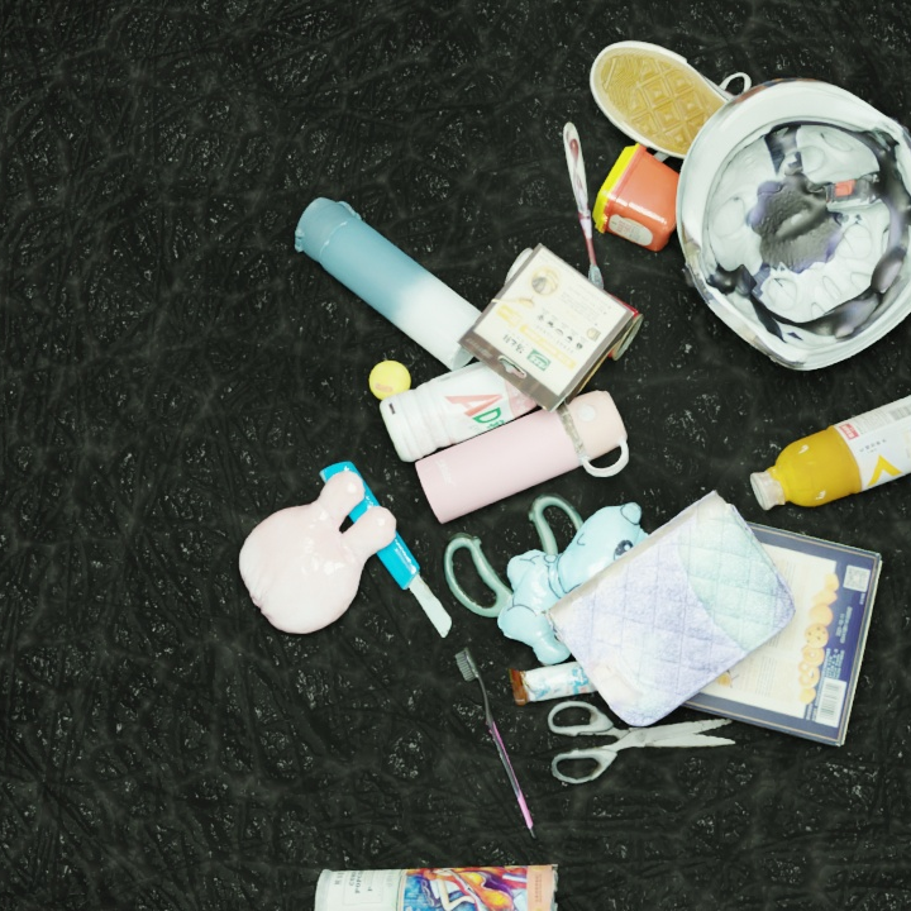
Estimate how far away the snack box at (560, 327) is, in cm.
108.3
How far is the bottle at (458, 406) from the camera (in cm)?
112.9
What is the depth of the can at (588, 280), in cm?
114.3
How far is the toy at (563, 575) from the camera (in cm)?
108.5
